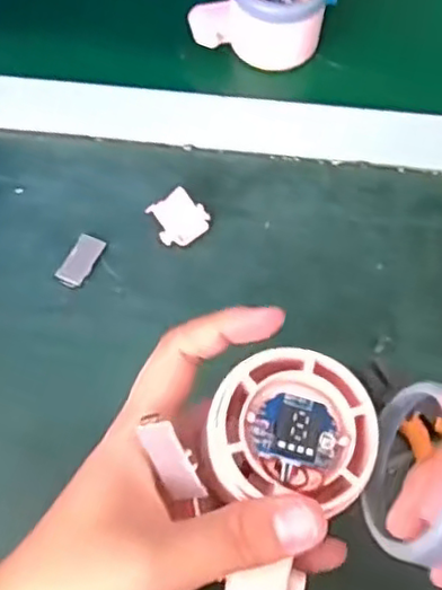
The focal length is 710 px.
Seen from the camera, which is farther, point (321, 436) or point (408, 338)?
point (408, 338)

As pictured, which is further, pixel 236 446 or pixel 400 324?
pixel 400 324

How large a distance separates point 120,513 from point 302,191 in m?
0.239

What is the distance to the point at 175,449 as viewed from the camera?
9.45 inches

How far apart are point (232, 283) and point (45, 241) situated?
107 millimetres

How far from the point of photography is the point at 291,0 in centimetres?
43.0

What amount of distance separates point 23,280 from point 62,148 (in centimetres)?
9.2

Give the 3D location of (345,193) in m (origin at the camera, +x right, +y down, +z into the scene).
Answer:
(0.073, -0.060, 0.417)

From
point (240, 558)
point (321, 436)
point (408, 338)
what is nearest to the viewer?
point (240, 558)

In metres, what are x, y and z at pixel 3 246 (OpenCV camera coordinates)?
(-0.122, -0.027, 0.393)

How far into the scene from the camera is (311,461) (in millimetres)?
242

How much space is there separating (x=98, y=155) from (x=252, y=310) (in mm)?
204

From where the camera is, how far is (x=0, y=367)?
1.202ft

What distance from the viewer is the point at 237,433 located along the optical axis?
0.240m

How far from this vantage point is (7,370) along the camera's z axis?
36.6 cm

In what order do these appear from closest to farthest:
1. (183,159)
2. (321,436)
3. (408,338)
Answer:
(321,436) < (408,338) < (183,159)

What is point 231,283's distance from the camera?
393 mm

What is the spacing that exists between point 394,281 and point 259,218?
0.082 meters

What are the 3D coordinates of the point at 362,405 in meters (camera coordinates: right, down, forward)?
(0.048, 0.038, 0.249)

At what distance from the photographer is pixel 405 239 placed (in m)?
0.407

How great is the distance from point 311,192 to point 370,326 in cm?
8.8

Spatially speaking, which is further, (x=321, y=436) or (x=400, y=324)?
(x=400, y=324)

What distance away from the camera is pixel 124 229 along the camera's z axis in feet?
1.307
